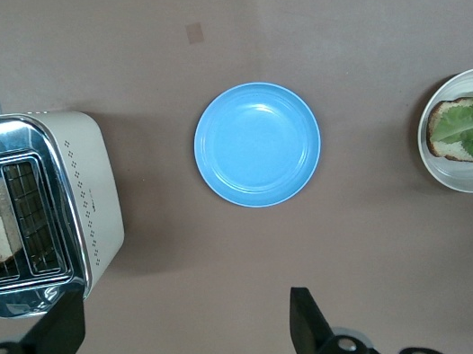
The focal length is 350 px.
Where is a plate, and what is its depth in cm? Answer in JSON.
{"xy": [257, 136], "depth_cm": 56.2}
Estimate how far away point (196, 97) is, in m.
0.562
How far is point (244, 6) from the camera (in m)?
0.538
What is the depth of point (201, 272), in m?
0.615
